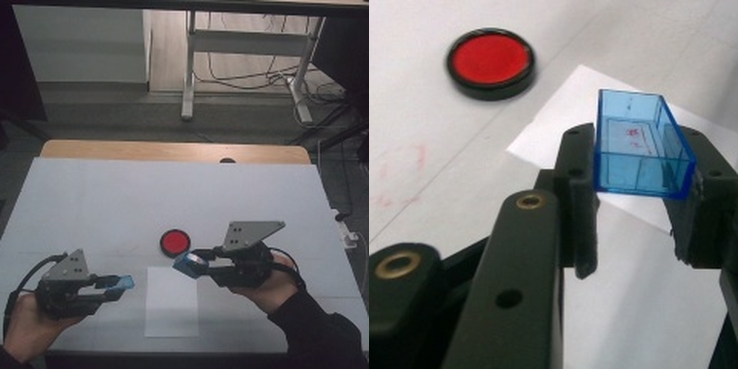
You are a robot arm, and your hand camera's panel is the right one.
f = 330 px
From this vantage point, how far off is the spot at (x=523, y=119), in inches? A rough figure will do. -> 10 in
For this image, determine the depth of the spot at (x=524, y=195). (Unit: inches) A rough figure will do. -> 3 in
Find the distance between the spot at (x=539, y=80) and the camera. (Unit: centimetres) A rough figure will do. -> 28 cm
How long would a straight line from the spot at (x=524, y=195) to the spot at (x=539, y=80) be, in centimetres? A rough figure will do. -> 21 cm
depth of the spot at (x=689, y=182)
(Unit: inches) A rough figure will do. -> 3 in
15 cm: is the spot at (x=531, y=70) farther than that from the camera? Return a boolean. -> true
